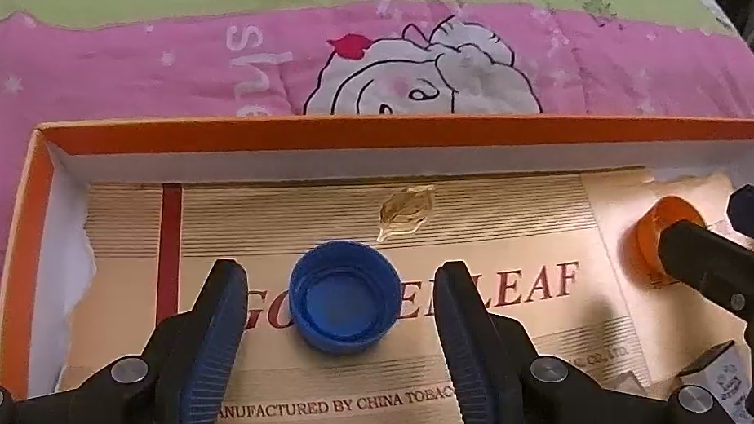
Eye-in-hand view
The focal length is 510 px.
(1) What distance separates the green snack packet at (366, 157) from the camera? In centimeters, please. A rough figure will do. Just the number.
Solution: Not found
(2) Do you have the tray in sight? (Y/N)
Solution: Y
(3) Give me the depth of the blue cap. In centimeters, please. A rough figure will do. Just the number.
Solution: 13
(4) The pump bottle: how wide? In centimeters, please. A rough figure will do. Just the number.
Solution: Pump bottle not visible
